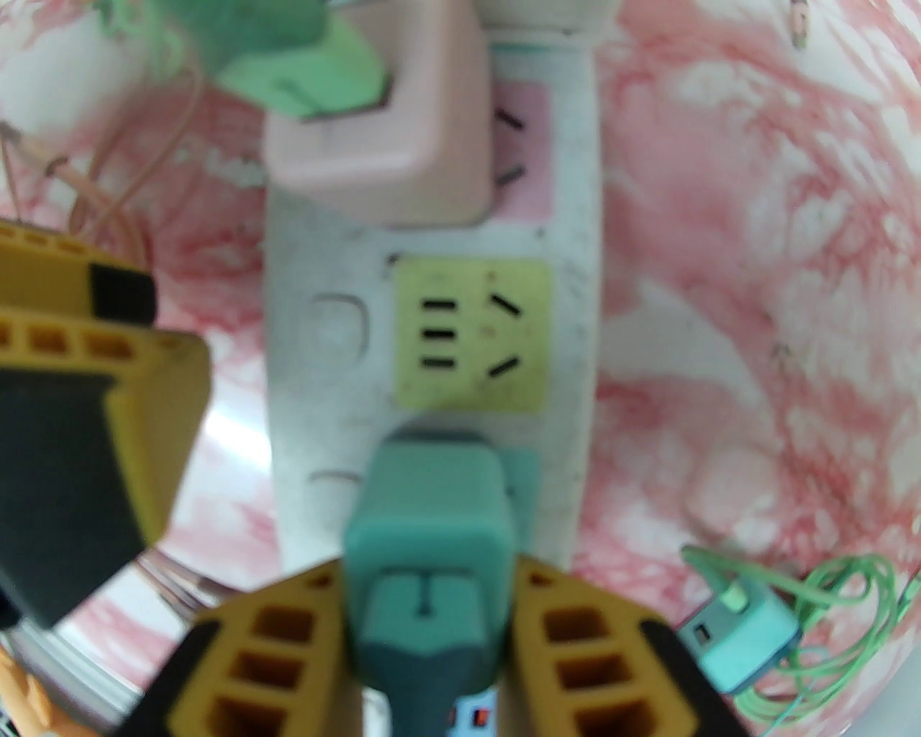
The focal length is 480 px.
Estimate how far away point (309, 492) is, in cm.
11.2
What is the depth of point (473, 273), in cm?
10.2
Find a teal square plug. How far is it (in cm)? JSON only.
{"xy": [429, 504], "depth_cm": 7.0}
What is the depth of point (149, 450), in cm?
6.6
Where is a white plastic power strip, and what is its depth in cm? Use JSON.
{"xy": [576, 360], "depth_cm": 10.3}
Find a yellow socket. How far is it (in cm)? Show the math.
Location: (471, 339)
Opposite edges: (394, 332), (551, 335)
Apparent size = sqrt((551 - 394)^2 + (335 - 332)^2) = 157 px
Actual size: about 3.4 cm
Distance = focal length * actual size / apparent size = 480 * 3.4 / 157 = 10.4 cm
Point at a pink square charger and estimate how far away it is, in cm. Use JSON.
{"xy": [374, 165], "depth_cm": 5.4}
